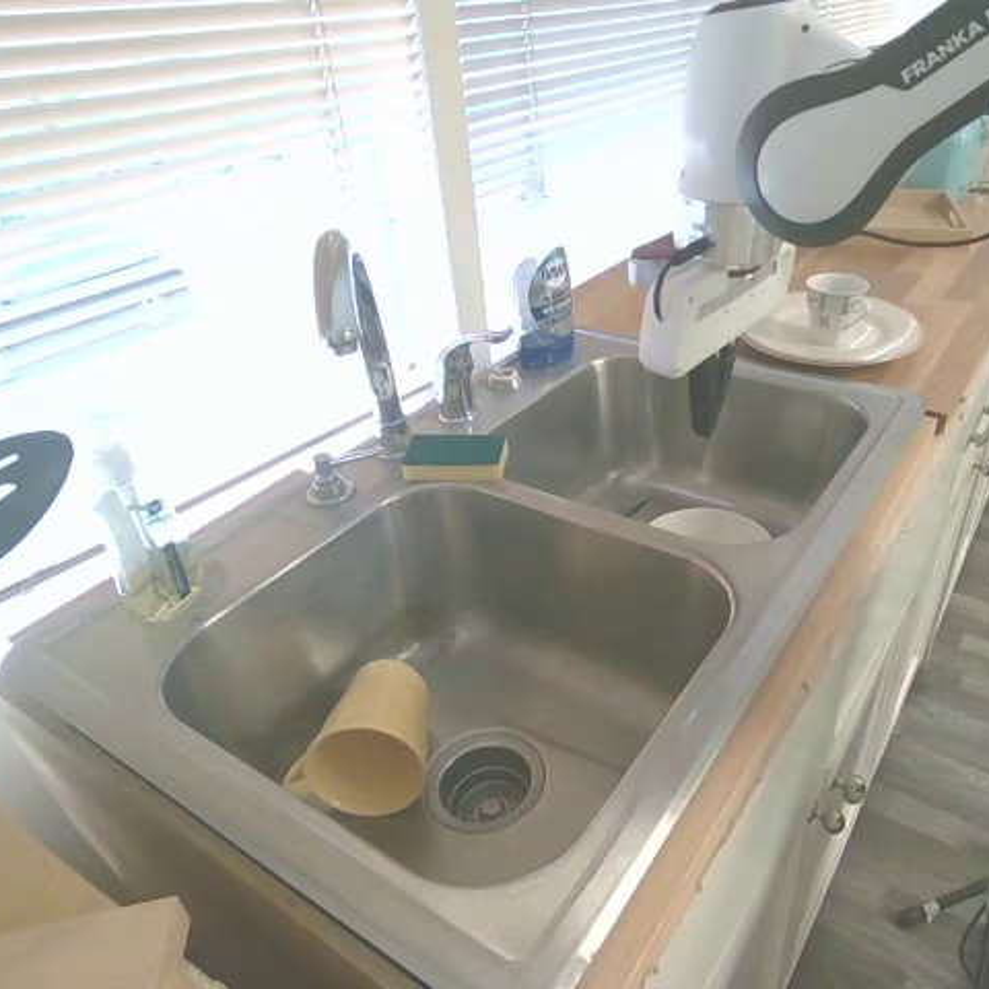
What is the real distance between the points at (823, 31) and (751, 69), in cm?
5.3
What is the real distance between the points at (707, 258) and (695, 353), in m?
0.07
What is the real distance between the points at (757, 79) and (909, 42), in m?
0.13
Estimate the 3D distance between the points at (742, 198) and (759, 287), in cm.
11.5
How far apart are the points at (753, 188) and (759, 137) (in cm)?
3.1
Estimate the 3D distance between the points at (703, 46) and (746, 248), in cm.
14.2
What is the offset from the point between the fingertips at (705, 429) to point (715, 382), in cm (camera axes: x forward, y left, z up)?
-4.5, -0.3, 3.8
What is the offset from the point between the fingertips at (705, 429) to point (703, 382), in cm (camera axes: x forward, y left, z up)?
-4.5, 0.8, 3.8
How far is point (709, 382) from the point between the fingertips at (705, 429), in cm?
6.3
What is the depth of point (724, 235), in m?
0.62
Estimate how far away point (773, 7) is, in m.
0.54
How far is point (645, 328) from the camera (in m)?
0.63
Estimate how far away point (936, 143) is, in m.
0.46
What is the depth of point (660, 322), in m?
0.62
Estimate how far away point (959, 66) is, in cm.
43.9
